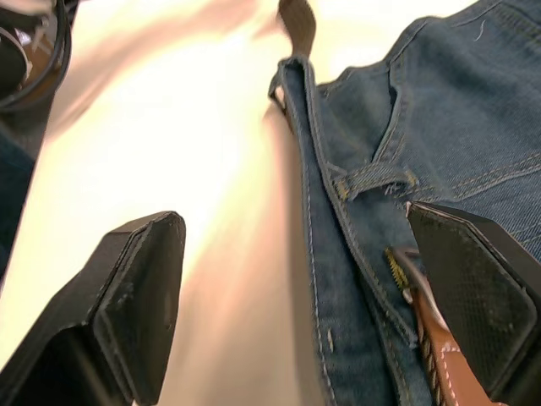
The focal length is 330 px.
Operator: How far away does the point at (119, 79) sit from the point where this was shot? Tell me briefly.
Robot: In this image, the depth of the point at (119, 79) is roughly 10.8 inches.
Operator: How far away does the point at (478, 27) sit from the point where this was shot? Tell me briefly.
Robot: In this image, the depth of the point at (478, 27) is roughly 9.7 inches.
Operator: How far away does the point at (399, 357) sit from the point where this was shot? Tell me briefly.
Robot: In this image, the depth of the point at (399, 357) is roughly 4.9 inches.
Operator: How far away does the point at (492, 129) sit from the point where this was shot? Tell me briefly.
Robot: In this image, the depth of the point at (492, 129) is roughly 7.7 inches.
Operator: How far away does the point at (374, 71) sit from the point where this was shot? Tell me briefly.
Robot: In this image, the depth of the point at (374, 71) is roughly 9.0 inches.
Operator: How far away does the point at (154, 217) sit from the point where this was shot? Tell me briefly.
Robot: In this image, the depth of the point at (154, 217) is roughly 3.3 inches.
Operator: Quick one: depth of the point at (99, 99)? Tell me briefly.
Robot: The estimated depth of the point at (99, 99) from the camera is 10.5 inches.
